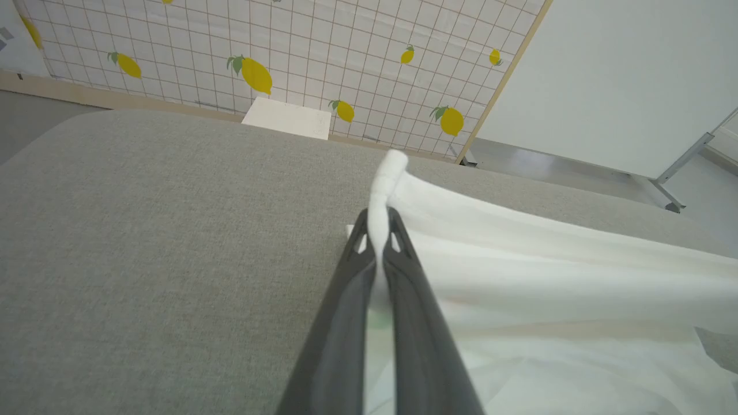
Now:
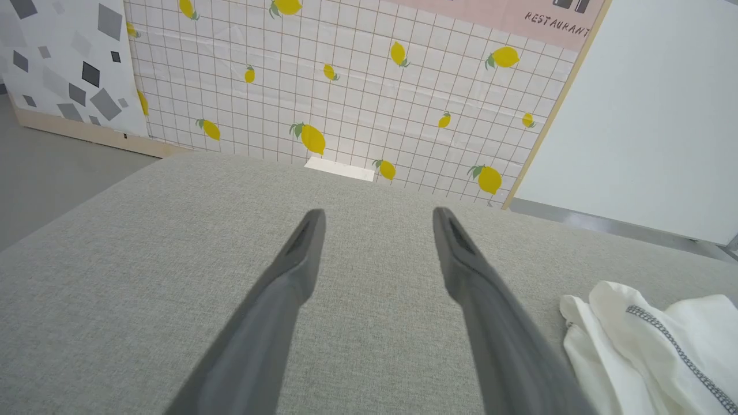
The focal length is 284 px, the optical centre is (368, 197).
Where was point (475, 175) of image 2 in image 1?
[438, 117]
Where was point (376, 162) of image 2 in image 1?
[332, 103]
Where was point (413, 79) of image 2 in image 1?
[371, 3]
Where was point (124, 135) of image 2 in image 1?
[19, 75]
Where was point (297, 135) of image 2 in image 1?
[237, 70]
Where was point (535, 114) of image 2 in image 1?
[503, 51]
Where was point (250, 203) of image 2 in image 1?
[178, 187]
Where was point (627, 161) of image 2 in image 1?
[583, 101]
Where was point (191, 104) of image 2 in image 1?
[97, 32]
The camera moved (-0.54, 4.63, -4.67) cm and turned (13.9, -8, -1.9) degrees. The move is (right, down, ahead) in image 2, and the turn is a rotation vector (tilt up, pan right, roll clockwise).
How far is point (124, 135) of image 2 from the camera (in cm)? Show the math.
In image 1: (19, 75)
Lens distortion: too large to triangulate
Depth by eye ≈ 99.6 cm
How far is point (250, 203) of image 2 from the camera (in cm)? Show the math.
In image 1: (178, 187)
Lens distortion: small
Corrected for the turn = (178, 187) rotated by (-13.9, 8, 1.9) degrees = (227, 250)
Shift in y = 250 - 203 = 47 px
Pixels from centre = 250 - 197 = 53 px
Depth = (focal length · move down - pixels from centre · move ahead) / shift = (284 · 4.63 - 53 · (-4.67)) / 47 = (1314.92 - (-247.51)) / 47 = 1562.43 / 47 = 33.2 cm
